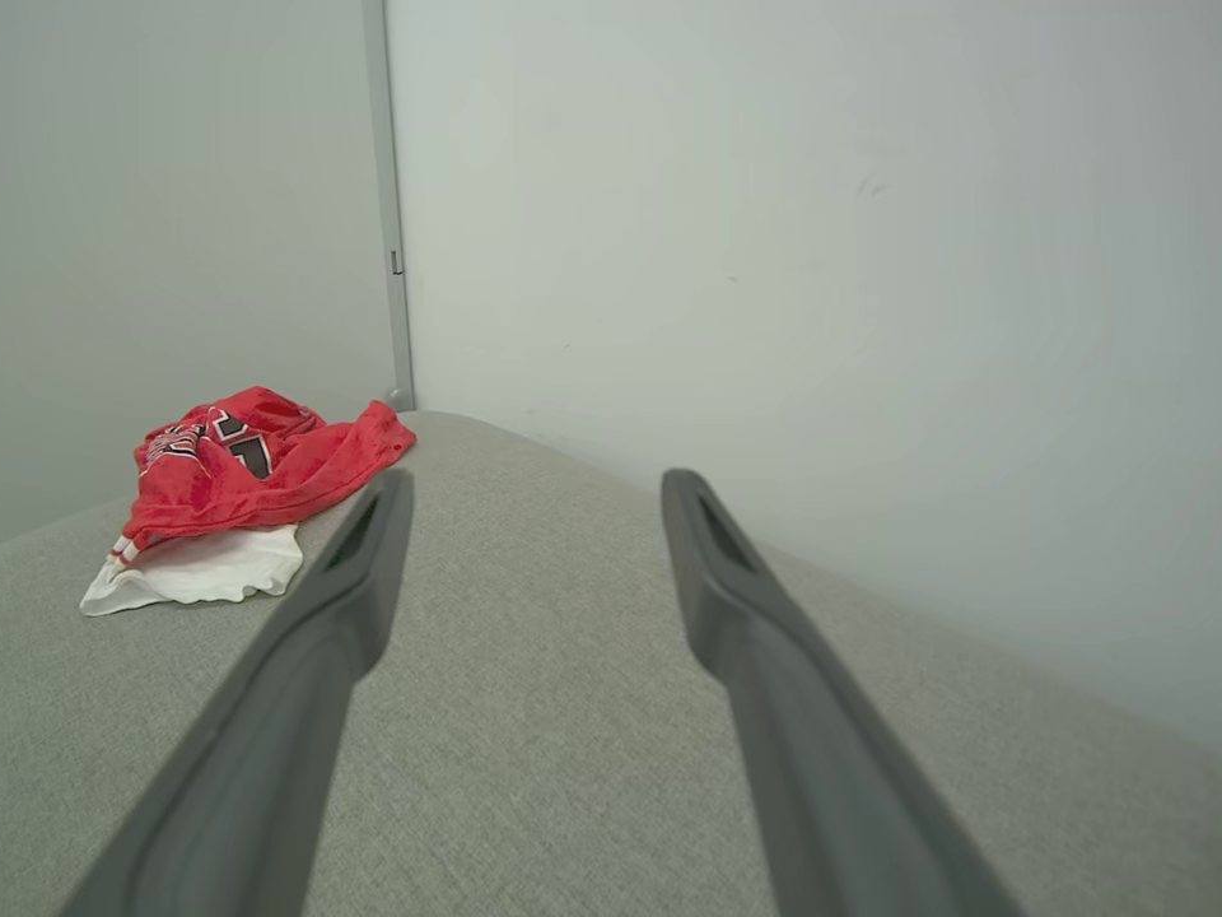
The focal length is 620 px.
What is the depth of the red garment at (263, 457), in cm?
51.7
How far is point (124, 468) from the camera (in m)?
0.800
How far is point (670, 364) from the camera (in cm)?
68.8
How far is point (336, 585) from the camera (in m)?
0.081
